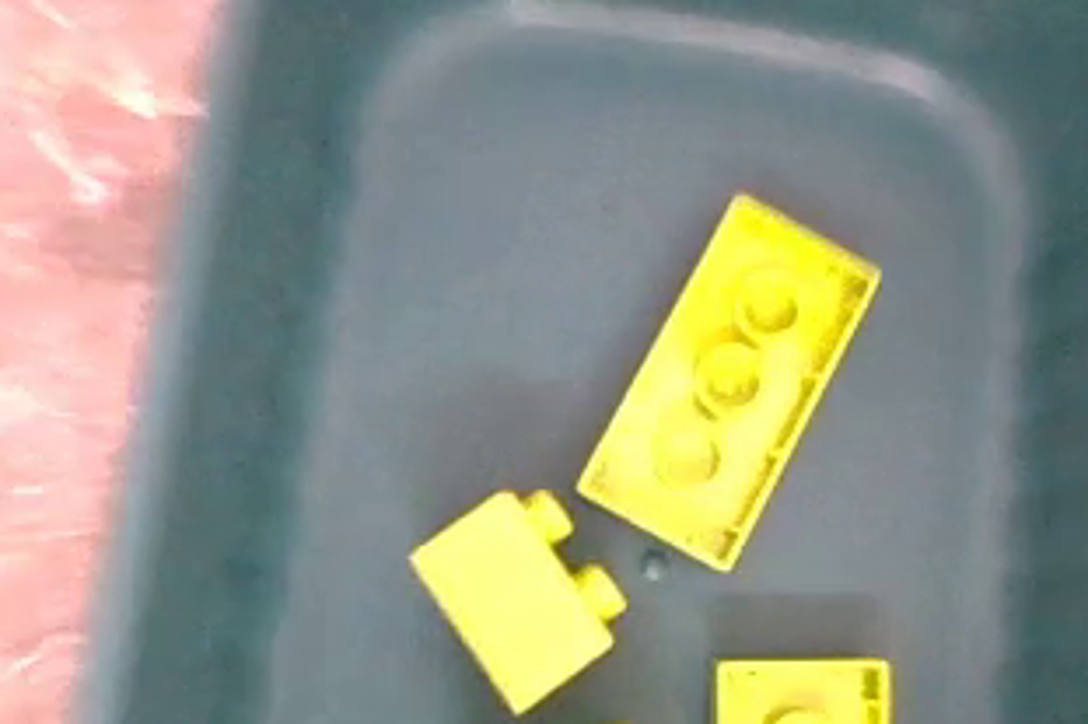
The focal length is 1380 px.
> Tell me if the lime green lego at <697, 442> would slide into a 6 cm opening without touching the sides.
yes
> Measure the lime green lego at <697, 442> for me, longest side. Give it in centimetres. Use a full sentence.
Judging from the image, the lime green lego at <697, 442> is about 6 cm long.
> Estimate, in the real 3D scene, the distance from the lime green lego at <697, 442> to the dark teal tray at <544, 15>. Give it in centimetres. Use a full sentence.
The actual distance between the lime green lego at <697, 442> and the dark teal tray at <544, 15> is close to 9 cm.
